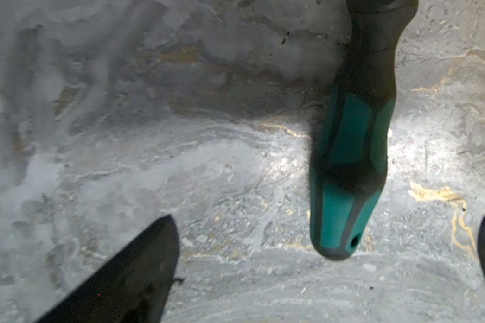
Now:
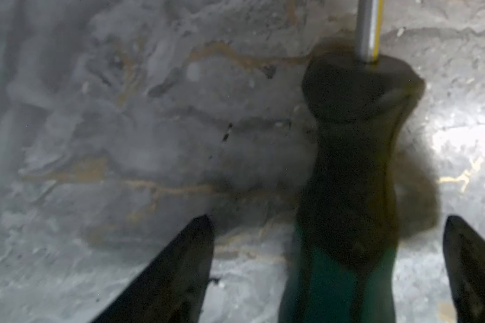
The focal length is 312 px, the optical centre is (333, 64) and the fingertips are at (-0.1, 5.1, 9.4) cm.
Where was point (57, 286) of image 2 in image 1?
[143, 142]
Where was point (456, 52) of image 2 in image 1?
[435, 2]
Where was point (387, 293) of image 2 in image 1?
[386, 137]
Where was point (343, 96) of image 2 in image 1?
out of view
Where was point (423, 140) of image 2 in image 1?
[410, 59]
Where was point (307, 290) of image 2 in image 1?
[340, 121]
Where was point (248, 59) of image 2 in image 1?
out of view
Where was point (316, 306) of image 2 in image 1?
[345, 129]
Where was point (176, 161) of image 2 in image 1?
[247, 55]
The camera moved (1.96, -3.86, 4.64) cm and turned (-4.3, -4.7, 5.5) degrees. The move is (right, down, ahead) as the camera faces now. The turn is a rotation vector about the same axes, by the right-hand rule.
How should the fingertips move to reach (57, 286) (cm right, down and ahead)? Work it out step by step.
In image 1: (143, 142)
Lens distortion: small
Without the rotation = (143, 142) rotated by (4.3, 4.7, -5.5) degrees = (186, 130)
Shift in y = 130 − 286 = -156 px
Pixels from centre = 130 − 64 = 66 px
Depth = (focal length × move down − pixels from centre × move ahead) ÷ shift = (312 × (-3.86) − 66 × 4.64) ÷ (-156) = (-1204.32 − 306.24) ÷ (-156) = -1510.56 ÷ (-156) = 9.7 cm
Right of the camera ≈ -8.6 cm
Down from the camera ≈ 6.5 cm
From the fingertips = (right, down, depth) − fingertips = (-8.6, 6.5, 9.7) − (-0.1, 5.1, 9.4) = (-8.5, 1.4, 0.3) cm
If I closed now, would that point be between the fingertips? no
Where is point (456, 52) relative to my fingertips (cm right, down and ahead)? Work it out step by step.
In image 1: (435, 2)
Lens distortion: small
Without the rotation = (435, 2) rotated by (4.3, 4.7, -5.5) degrees = (458, -36)
Shift in y = -36 − 52 = -88 px
Pixels from centre = -36 − 64 = -100 px
Depth = (focal length × move down − pixels from centre × move ahead) ÷ shift = (312 × (-3.86) − (-100) × 4.64) ÷ (-88) = (-1204.32 − (-464)) ÷ (-88) = -740.32 ÷ (-88) = 8.4 cm
Right of the camera = (x − centre x) × depth ÷ focal length = (456 − 333) × 8.4 ÷ 312 = 3.3 cm
Down from the camera = (y − centre y) × depth ÷ focal length = (52 − 64) × 8.4 ÷ 312 = -0.3 cm
From the fingertips = (right, down, depth) − fingertips = (3.3, -0.3, 8.4) − (-0.1, 5.1, 9.4) = (3.4, -5.4, -1.0) cm
If I closed now, would that point be between the fingertips? no
